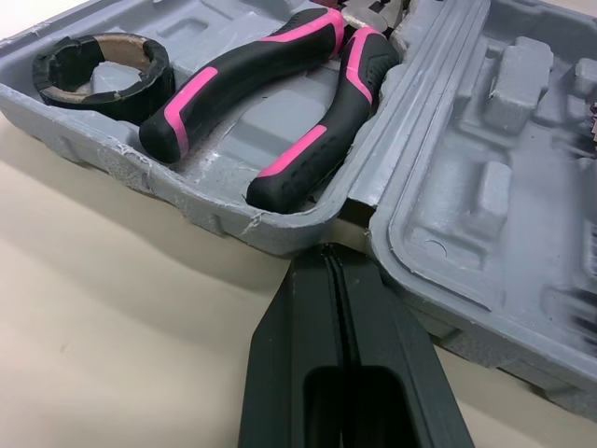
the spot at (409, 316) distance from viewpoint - 7 cm.
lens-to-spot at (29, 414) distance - 8 cm.
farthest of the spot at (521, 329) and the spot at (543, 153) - The spot at (543, 153).
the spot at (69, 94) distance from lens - 11 cm.
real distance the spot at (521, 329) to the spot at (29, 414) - 11 cm.
